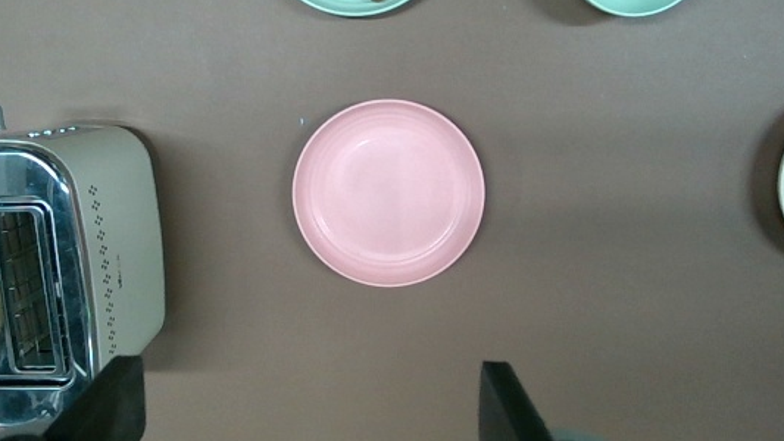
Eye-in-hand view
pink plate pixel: (387, 193)
